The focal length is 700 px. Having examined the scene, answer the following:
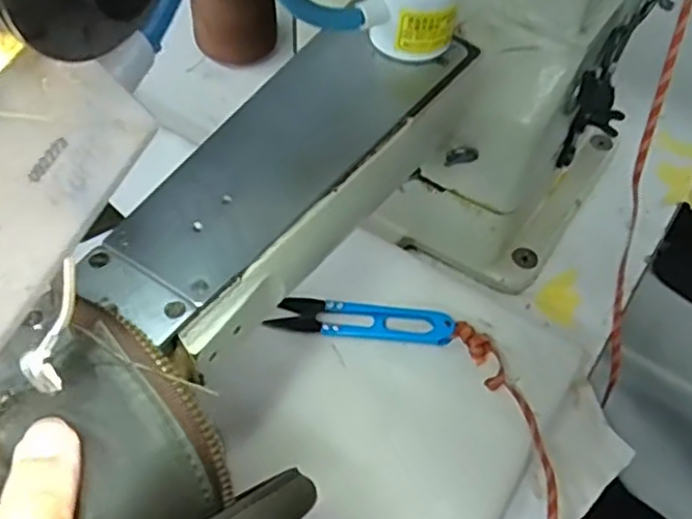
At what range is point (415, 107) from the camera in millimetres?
285

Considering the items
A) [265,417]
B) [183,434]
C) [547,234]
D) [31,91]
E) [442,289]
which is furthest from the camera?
[547,234]

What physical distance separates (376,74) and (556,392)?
19.3 cm

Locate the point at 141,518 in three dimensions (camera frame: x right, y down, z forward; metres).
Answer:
(-0.054, 0.069, 0.186)

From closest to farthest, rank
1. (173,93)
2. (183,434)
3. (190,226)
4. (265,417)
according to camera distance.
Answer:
(183,434)
(190,226)
(265,417)
(173,93)

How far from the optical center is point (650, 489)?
72.7 cm

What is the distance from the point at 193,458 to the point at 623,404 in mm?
584

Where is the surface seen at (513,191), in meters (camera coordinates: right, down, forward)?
(0.088, -0.036, 0.367)

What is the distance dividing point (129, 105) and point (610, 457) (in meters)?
0.345

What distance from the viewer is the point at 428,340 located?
0.367 meters

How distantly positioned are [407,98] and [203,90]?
269 mm

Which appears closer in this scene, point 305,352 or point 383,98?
point 383,98

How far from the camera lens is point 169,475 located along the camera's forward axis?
19.3 cm

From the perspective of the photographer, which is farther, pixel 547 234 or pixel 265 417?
pixel 547 234

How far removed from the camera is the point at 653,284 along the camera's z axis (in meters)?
0.681

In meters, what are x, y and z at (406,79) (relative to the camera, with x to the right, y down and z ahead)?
(0.025, -0.075, 0.292)

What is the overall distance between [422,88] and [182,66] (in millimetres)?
288

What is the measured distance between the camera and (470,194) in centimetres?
37.8

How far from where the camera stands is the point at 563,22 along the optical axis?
0.307m

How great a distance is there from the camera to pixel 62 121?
10.8 centimetres

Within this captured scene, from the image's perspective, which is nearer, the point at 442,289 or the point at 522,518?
the point at 522,518

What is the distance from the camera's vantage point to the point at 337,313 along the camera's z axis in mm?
378
